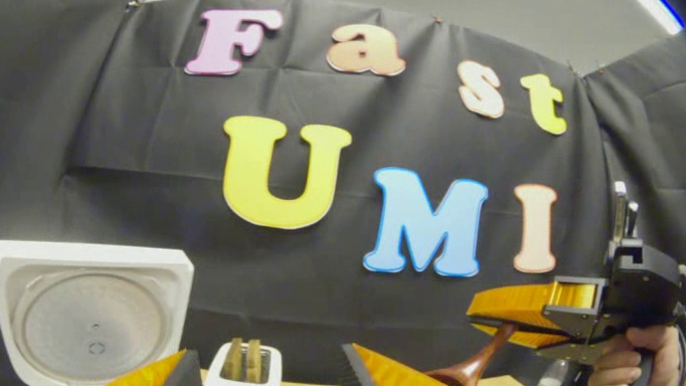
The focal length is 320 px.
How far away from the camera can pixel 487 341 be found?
2.786 feet

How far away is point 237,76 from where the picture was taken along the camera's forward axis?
2.962ft

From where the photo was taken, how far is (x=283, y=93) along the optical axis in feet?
2.990

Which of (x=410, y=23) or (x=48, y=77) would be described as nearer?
(x=48, y=77)

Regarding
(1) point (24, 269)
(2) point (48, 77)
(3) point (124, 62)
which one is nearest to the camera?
(1) point (24, 269)

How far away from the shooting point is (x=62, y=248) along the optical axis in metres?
0.235

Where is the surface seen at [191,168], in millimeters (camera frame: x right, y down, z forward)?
(-423, -85, 820)

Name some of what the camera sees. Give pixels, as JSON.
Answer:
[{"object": "wooden spoon", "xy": [473, 365]}]

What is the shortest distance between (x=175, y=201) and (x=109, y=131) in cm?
36.3

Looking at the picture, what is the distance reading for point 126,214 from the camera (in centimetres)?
75.5

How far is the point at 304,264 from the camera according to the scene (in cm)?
82.8

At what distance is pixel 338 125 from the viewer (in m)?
0.910

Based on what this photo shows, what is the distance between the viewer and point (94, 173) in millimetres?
750

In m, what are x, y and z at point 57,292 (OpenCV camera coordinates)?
(-0.295, 0.117, 0.217)

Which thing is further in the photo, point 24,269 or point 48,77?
point 48,77

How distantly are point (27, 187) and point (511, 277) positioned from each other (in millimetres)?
1469

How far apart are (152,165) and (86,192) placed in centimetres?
24.4

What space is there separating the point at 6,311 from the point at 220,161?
0.721 meters
